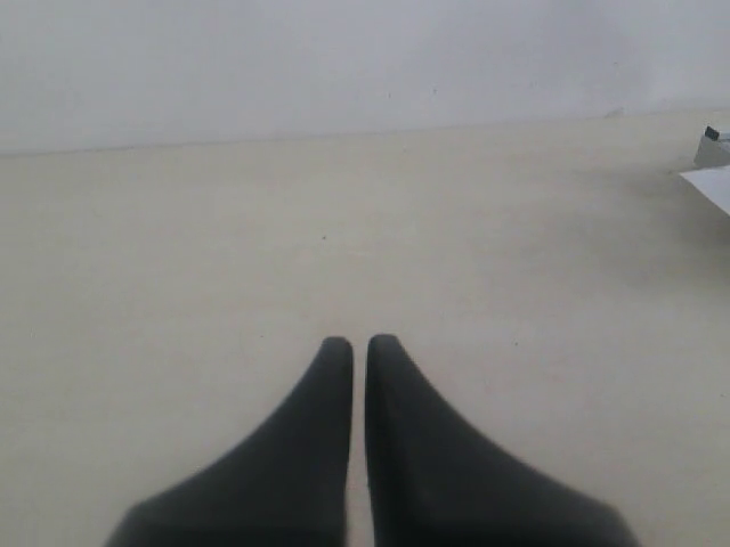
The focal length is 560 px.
Of point 473,394 and point 94,75, the camera is closer to point 473,394.
Between point 167,94 and point 203,284, the one that lies farther from the camera is point 167,94.
The z-distance from the camera to point 718,57 is 25.4in.
